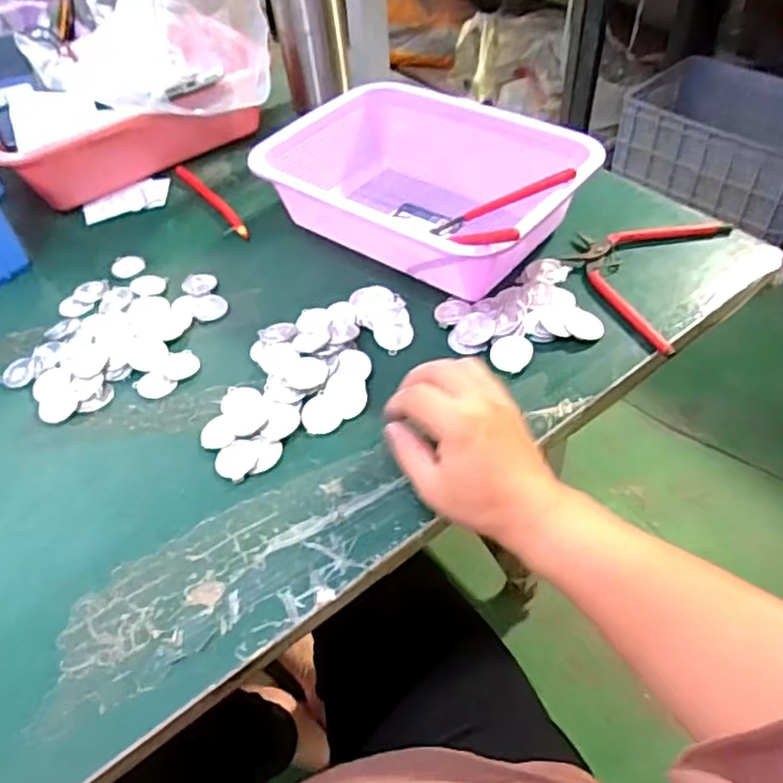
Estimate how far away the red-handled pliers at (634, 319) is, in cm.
54.0
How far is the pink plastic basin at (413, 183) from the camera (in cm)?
57.9
